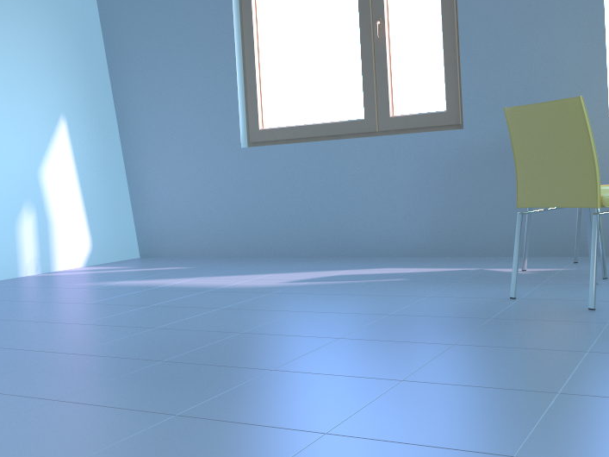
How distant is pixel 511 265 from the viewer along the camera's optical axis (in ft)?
12.5

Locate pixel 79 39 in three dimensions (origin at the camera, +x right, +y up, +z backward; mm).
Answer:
(-1545, 1300, -5221)

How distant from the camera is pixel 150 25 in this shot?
5.21 m

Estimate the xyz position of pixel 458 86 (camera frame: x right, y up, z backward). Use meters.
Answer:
(0.87, 0.80, -4.27)

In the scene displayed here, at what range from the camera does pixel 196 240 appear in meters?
5.17

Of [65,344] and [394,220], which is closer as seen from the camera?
[65,344]

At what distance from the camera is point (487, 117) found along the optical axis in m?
4.15

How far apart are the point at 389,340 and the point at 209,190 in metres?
3.04

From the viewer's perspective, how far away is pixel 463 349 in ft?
6.75

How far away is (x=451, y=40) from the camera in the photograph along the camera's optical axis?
4.27 meters

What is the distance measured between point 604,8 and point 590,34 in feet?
0.47

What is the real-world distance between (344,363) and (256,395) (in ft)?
1.08

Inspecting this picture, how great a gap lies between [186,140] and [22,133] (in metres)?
1.04

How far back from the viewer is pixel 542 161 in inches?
105

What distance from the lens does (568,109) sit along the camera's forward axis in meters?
2.51

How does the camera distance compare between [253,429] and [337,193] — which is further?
[337,193]

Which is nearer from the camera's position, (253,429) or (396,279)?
(253,429)

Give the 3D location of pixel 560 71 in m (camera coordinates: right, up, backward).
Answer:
(1.33, 0.81, -3.95)

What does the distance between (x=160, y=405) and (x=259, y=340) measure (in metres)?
0.67

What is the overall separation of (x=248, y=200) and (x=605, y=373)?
3.40 m

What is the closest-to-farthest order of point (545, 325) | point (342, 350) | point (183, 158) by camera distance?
point (342, 350) → point (545, 325) → point (183, 158)

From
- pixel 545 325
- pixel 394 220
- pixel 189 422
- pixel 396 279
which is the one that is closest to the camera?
pixel 189 422

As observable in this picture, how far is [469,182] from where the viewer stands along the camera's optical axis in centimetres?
423
